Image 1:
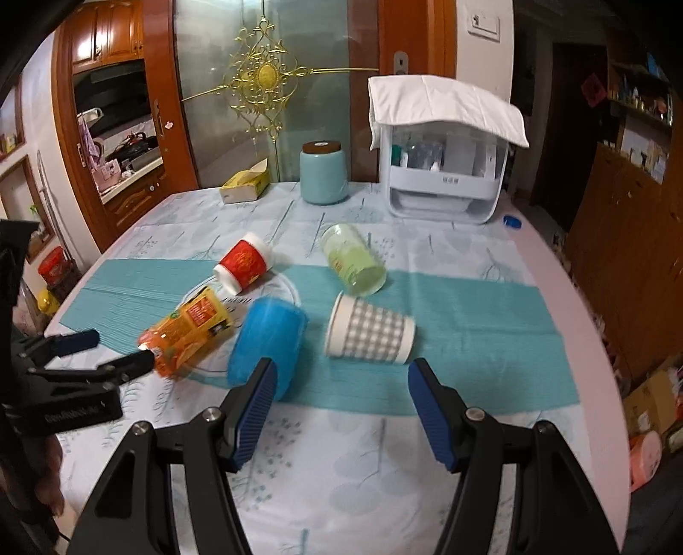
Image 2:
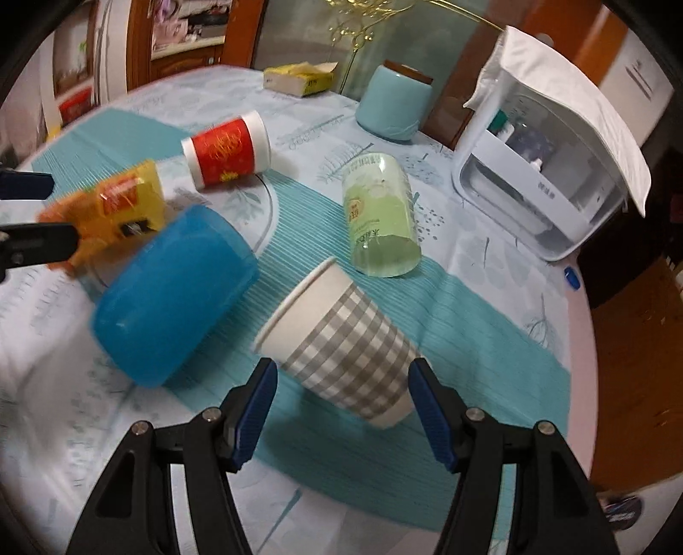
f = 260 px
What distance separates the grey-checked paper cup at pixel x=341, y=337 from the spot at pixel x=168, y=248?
10.5 centimeters
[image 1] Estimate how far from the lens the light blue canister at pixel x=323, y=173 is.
51.7 centimeters
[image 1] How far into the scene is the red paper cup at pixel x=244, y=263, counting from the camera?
34.9 centimeters
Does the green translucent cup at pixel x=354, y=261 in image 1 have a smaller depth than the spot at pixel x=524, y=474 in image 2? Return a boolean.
False
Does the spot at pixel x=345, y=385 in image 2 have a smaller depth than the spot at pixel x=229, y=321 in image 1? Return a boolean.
True
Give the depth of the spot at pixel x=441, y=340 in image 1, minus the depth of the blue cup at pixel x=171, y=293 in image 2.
19.5 centimeters
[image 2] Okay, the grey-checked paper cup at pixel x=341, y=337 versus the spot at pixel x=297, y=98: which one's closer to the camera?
The grey-checked paper cup at pixel x=341, y=337
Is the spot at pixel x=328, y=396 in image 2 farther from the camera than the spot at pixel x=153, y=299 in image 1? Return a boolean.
False
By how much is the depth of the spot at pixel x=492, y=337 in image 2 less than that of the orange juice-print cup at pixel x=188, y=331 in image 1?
3.7 centimeters
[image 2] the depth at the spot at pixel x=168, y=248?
11.8 centimeters
